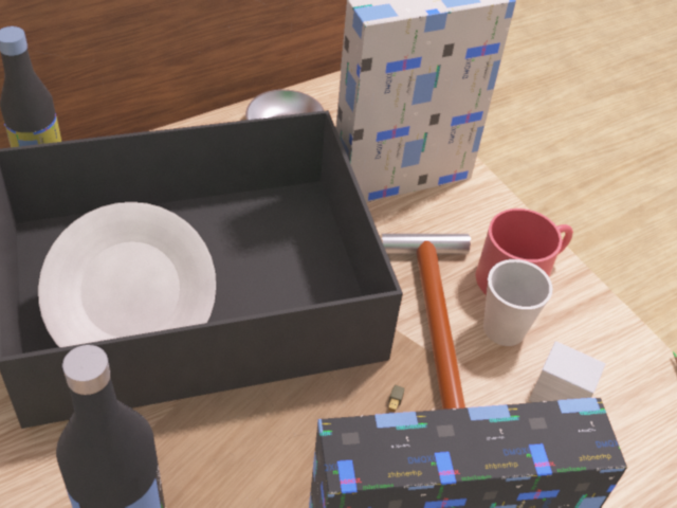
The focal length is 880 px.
From the lens, the bottle at <105, 441> is about 65.7cm away.
Weighing the plate at <125, 275> against the point at <518, 187> for camera distance, the nearer is the plate at <125, 275>.
The depth at the point at <413, 69> is 102.3cm.
Relative to the camera, the block at <567, 376> sits at a depth of 92.9cm.
The point at <531, 245> sits 109.5cm from the camera.
Of the point at <305, 132> and the point at <663, 447>, the one in front from the camera's view is the point at <663, 447>.
